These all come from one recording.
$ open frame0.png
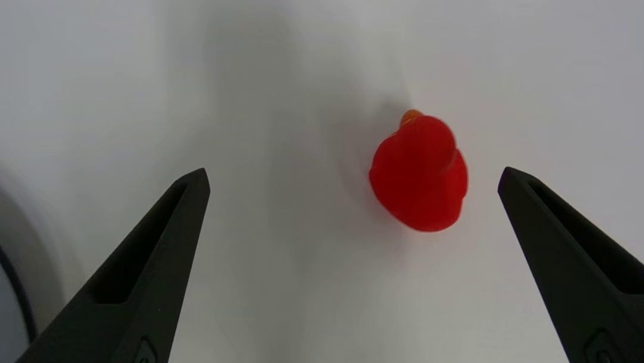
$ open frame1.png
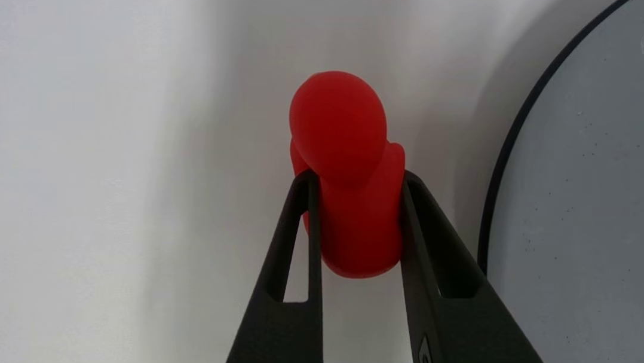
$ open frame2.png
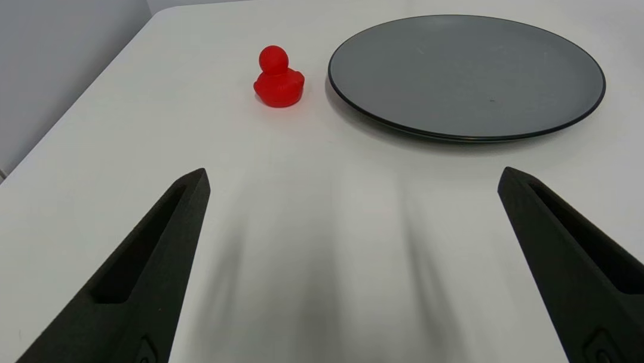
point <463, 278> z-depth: 0.202 meters
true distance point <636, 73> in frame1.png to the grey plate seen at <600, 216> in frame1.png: 0.052 meters
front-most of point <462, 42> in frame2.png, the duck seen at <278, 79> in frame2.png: The duck seen at <278, 79> in frame2.png
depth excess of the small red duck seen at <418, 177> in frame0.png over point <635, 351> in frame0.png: 0.097 meters
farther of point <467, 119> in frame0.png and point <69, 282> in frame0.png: Point <467, 119> in frame0.png
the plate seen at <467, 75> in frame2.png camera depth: 0.349 meters
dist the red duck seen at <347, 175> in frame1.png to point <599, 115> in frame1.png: 0.101 meters
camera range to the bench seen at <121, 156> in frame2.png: 0.313 meters
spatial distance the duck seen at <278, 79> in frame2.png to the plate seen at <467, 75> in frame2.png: 0.170 meters
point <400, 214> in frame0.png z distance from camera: 0.174 meters
